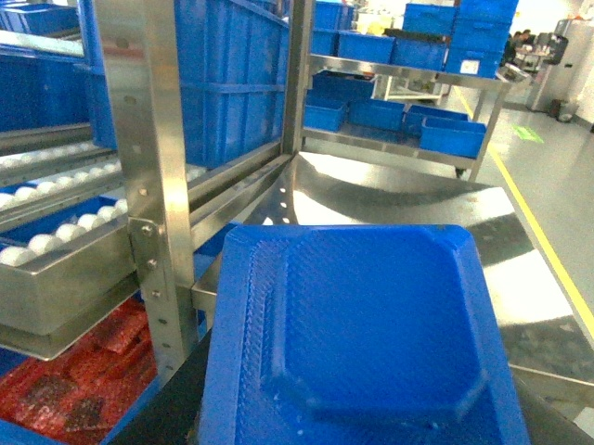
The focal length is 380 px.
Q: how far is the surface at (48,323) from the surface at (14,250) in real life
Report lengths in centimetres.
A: 7.8
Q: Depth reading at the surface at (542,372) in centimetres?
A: 44.9
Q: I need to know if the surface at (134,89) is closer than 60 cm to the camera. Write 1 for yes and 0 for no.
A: 1
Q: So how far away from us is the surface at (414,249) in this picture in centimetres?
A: 6.9
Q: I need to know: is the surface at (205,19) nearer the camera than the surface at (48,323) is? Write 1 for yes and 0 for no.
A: 0
